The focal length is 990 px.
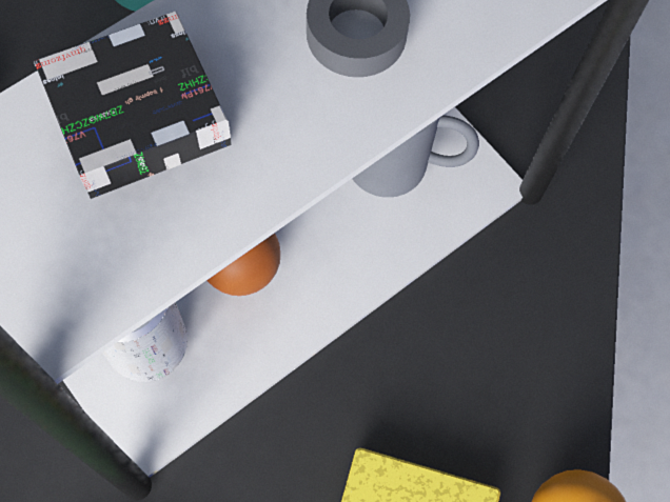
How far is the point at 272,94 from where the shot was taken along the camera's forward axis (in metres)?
0.536

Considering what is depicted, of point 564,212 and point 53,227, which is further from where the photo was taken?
point 564,212

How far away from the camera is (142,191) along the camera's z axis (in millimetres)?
513

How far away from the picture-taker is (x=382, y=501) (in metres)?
0.737

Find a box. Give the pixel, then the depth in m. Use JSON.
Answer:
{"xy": [133, 103], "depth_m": 0.500}

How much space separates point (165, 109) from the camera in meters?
0.499

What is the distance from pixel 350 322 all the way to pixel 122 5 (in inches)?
14.75

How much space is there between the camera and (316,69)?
542mm

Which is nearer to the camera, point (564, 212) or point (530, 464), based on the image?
point (530, 464)

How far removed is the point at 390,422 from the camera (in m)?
0.789

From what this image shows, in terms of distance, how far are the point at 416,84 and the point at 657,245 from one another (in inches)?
50.62

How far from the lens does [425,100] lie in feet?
1.762

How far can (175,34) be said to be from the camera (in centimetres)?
51.5

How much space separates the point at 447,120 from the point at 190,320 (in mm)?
263

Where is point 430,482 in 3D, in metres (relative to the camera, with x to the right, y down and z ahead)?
(0.072, 0.174, 0.743)

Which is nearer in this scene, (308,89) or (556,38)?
(308,89)

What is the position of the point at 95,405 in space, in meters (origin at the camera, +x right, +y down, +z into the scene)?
(-0.189, 0.122, 0.780)

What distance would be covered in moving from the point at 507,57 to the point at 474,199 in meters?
0.314
